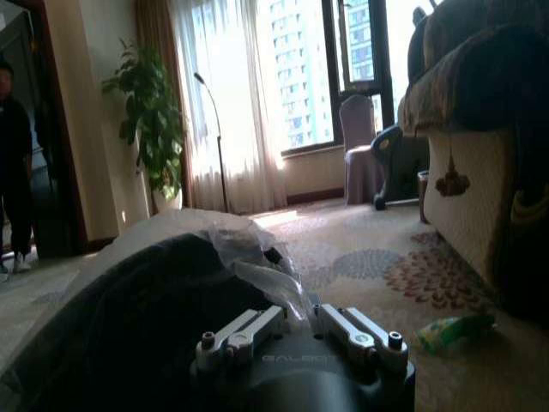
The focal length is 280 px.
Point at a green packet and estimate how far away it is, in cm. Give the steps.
Pixel: (439, 334)
Edge pixels: (421, 342), (489, 315)
Size in pixels = sqrt((489 - 421)^2 + (342 - 315)^2) = 73 px
Physical size: about 20.3 cm
Depth = focal length * physical size / size in pixels = 280 * 20.3 / 73 = 77.9 cm
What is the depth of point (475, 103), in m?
0.802
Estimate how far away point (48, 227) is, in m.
3.203
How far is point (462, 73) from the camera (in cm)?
79.3
